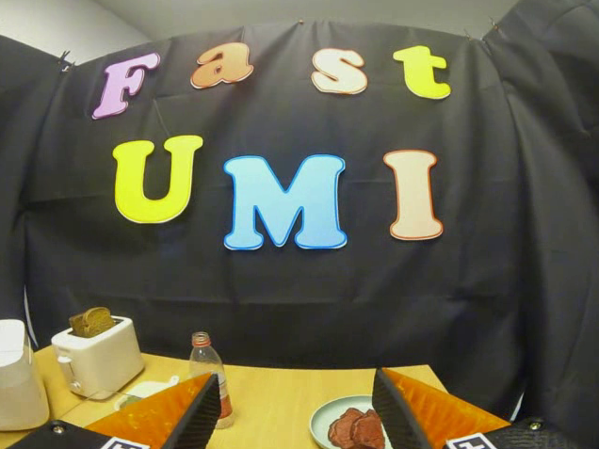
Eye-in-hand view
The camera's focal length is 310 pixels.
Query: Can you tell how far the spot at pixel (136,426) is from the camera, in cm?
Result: about 7.2 centimeters
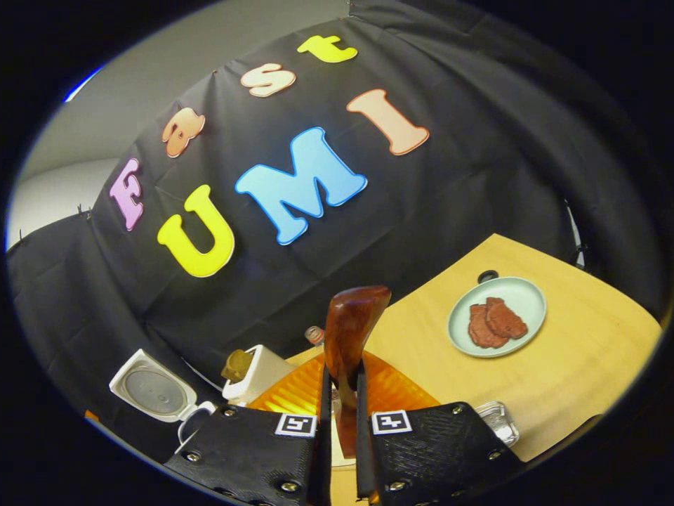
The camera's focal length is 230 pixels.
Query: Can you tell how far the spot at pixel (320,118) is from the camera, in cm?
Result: about 65.7 centimeters
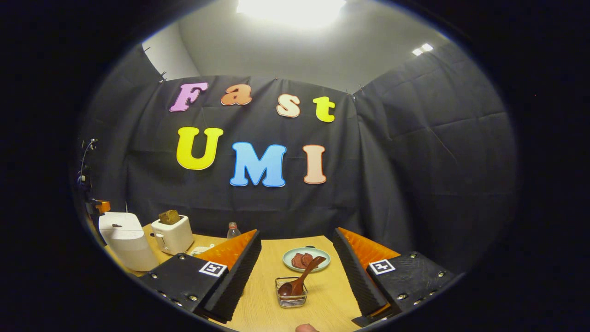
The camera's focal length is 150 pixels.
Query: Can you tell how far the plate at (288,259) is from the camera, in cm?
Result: about 53.4 centimeters
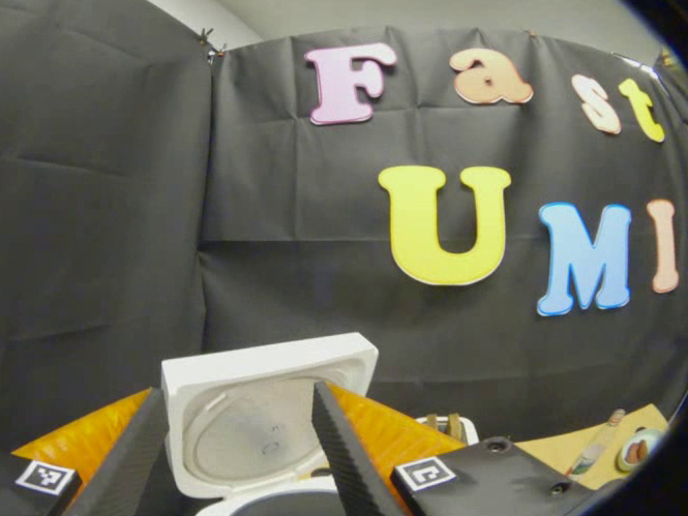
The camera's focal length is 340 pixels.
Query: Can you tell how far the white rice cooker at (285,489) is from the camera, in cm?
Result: about 36.8 centimeters
